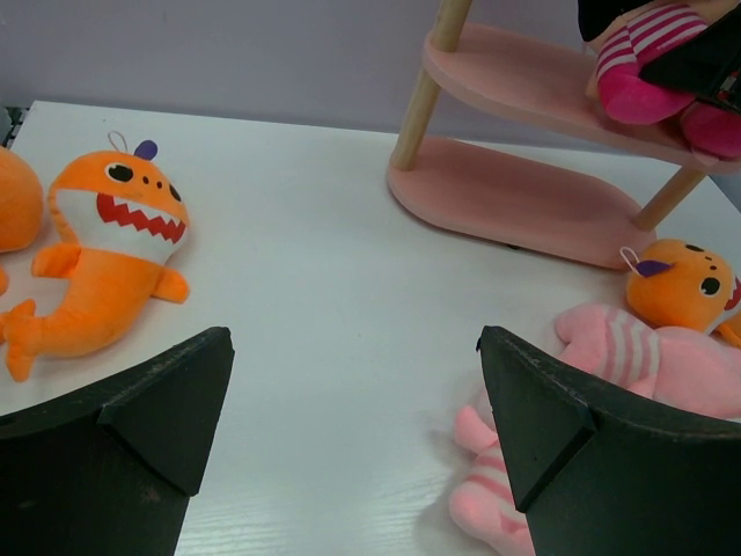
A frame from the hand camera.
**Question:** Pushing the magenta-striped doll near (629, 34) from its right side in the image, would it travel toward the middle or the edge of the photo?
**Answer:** the middle

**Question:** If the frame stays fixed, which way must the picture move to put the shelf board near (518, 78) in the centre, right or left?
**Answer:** left

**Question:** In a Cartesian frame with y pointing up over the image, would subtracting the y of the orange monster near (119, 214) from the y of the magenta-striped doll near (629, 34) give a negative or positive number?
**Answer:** positive

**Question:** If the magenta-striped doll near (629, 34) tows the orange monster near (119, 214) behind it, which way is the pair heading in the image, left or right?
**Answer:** right

